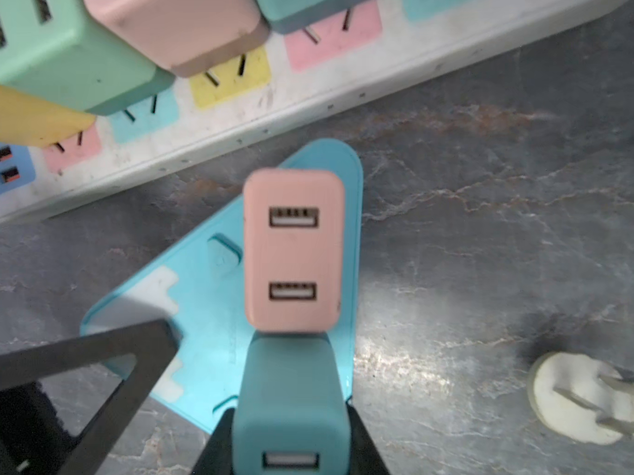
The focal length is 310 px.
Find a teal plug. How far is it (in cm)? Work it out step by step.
Location: (290, 437)
Edges: (232, 434), (350, 434)
Apparent size = 350 - 232 = 118 px
Physical size: about 2.7 cm
Distance from the camera = focal length * physical size / apparent size = 310 * 2.7 / 118 = 7.1 cm
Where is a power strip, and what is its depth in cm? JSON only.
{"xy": [419, 31], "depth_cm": 10.7}
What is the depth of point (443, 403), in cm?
15.8
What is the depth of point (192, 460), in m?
0.200
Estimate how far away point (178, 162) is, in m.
0.145
